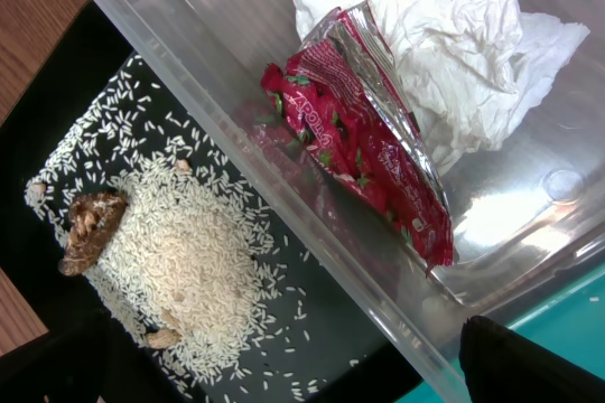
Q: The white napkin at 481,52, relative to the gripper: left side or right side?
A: right
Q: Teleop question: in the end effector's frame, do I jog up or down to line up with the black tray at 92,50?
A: up
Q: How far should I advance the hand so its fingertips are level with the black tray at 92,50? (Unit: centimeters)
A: 17.1 centimeters
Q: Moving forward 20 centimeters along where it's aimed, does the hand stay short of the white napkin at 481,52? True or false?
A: false
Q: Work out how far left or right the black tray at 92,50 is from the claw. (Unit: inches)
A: left by 4.8 inches
